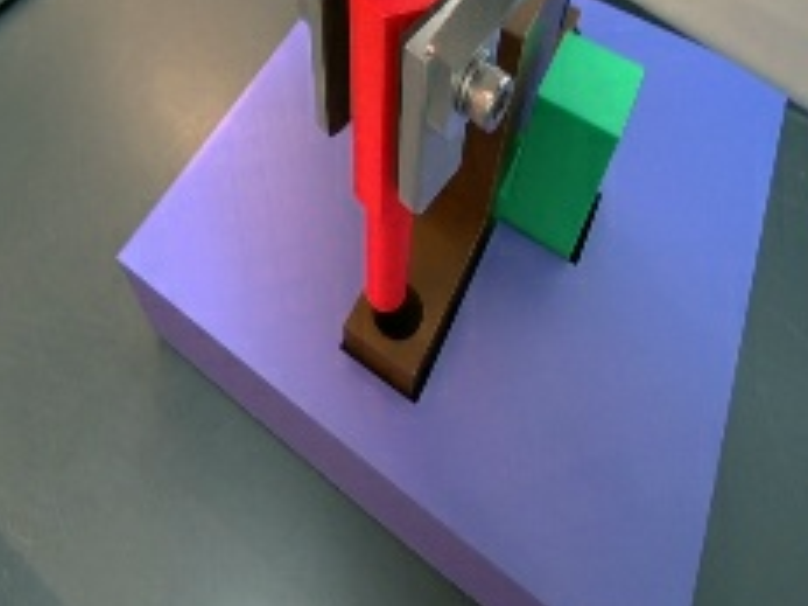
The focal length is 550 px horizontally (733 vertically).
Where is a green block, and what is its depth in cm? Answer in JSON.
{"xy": [557, 166], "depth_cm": 20.0}
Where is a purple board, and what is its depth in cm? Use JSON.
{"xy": [557, 460], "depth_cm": 18.9}
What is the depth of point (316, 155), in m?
0.250
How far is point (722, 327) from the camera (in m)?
0.210
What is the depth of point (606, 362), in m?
0.205
